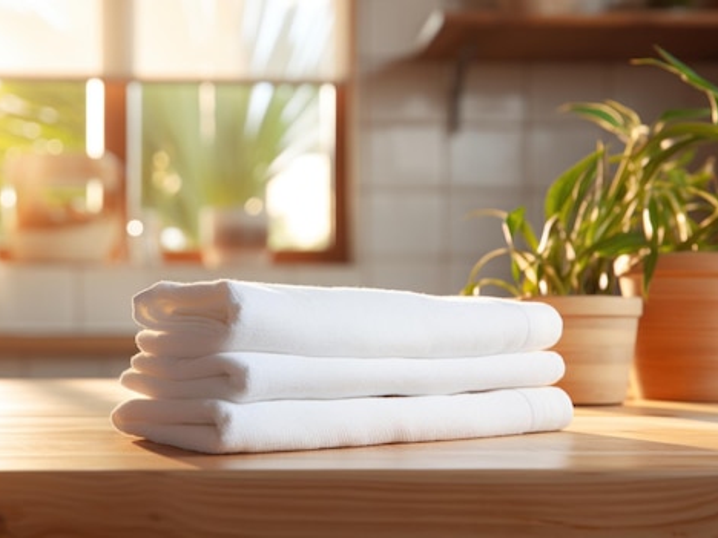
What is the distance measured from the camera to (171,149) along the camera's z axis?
121 inches

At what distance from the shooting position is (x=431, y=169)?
3.01 m

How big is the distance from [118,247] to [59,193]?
21 cm

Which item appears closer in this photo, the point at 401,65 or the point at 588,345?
the point at 588,345

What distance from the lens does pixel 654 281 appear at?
111 cm

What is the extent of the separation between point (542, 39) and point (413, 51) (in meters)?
0.33

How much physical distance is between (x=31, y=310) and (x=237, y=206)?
0.56 metres

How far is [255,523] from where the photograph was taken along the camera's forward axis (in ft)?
1.89

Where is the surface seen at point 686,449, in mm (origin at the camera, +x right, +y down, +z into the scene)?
(182, 101, 708)

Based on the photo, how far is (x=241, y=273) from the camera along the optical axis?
114 inches

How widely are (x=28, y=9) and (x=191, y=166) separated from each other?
53 centimetres

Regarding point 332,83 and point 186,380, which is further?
point 332,83

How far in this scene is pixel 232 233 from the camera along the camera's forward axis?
2902mm

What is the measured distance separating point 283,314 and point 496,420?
0.18m

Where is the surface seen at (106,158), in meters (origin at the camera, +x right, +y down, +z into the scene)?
(-0.58, -0.25, 2.87)

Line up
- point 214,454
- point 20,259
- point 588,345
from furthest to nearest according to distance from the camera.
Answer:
point 20,259, point 588,345, point 214,454

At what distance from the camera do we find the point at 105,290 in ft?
9.45

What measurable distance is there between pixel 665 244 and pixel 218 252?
1.85 meters

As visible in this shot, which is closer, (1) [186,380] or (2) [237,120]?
(1) [186,380]

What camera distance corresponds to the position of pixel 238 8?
302cm

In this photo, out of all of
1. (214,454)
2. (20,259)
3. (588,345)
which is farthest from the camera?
(20,259)

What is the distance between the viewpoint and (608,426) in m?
0.86

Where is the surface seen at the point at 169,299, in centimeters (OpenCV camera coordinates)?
(-11, 2, 72)
